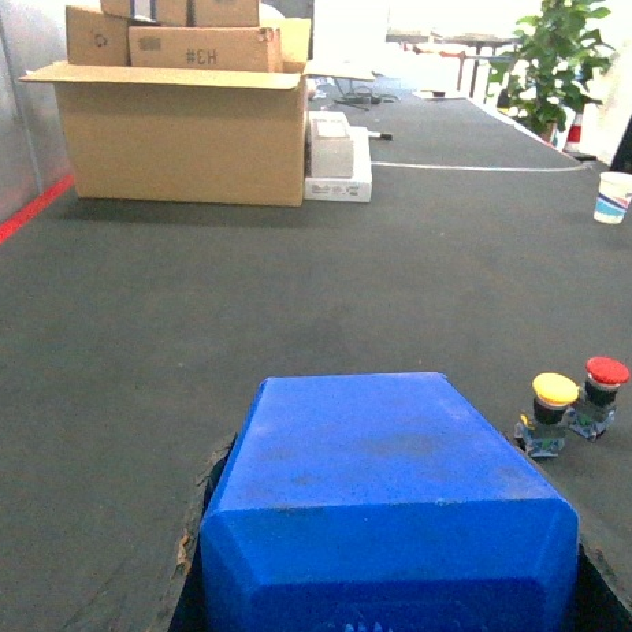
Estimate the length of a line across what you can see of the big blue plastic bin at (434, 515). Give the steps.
True size ≈ 4.7 cm
Opposite edges: (204, 515), (576, 515)
Apparent size = 576 − 204 = 372 px
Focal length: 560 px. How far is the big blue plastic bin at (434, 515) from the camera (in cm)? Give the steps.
Depth = focal length × true size ÷ apparent size = 560 × 4.7 ÷ 372 = 7.1 cm
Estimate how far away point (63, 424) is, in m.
0.559
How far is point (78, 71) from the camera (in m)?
0.967
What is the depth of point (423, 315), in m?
0.773
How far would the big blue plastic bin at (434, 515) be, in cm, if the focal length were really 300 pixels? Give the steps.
Depth = focal length × true size ÷ apparent size = 300 × 4.7 ÷ 372 = 3.8 cm
